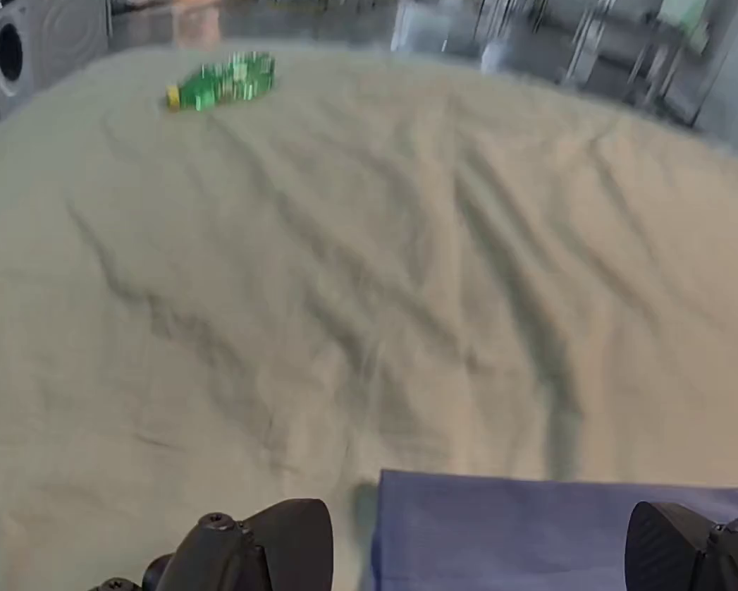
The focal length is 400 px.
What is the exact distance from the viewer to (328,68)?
63.4cm

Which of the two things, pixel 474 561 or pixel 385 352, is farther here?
pixel 385 352

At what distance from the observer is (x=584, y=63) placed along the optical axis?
2808 millimetres

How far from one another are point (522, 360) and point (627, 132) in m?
0.61

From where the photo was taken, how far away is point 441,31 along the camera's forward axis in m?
3.61

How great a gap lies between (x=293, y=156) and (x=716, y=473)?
17.35 inches

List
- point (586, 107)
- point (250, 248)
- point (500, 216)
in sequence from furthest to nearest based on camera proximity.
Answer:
point (586, 107) > point (500, 216) > point (250, 248)

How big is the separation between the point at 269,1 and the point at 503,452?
6.22 meters

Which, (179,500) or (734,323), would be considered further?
(734,323)

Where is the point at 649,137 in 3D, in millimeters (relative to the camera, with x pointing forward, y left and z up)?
(598, -511, 319)

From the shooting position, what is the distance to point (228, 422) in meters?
0.20

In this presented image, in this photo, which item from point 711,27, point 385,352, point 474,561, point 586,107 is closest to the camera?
point 474,561

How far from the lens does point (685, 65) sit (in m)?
2.60

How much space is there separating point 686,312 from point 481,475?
0.24 meters

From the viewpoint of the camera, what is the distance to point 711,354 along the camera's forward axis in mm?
233

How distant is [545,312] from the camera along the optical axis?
256 mm

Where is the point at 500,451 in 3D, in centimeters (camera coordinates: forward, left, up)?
(18.6, -6.4, -8.0)

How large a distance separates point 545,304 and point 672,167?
0.49 m

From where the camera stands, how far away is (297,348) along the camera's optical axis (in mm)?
229

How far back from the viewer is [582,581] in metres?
0.13

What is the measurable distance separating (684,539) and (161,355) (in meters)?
0.25

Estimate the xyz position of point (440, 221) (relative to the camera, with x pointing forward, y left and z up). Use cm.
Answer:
(32.2, -5.7, 6.1)

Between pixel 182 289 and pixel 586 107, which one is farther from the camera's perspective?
pixel 586 107
